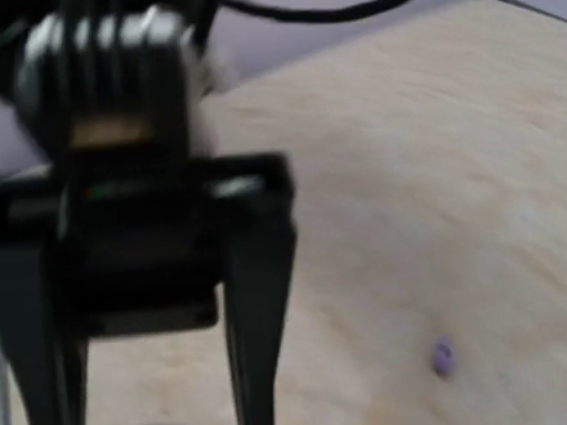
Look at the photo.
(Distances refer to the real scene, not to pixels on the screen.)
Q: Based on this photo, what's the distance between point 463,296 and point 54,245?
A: Approximately 30.8 centimetres
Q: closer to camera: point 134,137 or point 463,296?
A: Point 134,137
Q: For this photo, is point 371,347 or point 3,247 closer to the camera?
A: Point 3,247
